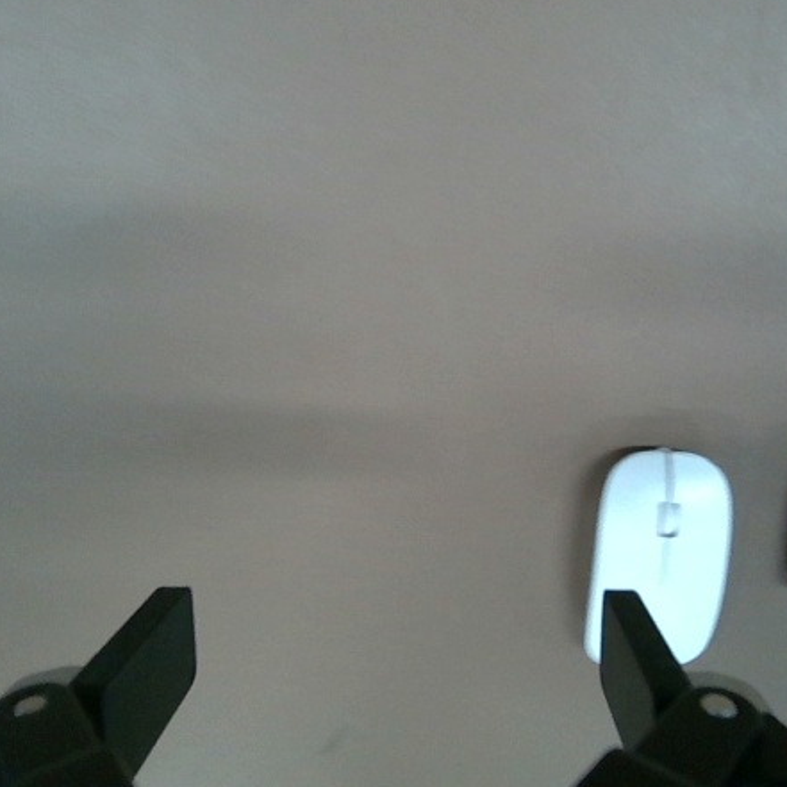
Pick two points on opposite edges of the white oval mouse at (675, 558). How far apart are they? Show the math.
Real span: about 5.9 cm
Edge pixels: (592, 551), (729, 564)
Span in pixels = sqrt((729 - 592)^2 + (564 - 551)^2) = 138 px
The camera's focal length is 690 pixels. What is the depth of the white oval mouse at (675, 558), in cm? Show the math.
Distance = focal length * real span / span in pixels = 690 * 5.9 / 138 = 29.5 cm
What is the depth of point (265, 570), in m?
0.33
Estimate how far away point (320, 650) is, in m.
0.34
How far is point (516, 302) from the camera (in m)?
0.29
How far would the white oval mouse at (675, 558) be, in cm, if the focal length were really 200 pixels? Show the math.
Distance = focal length * real span / span in pixels = 200 * 5.9 / 138 = 8.6 cm
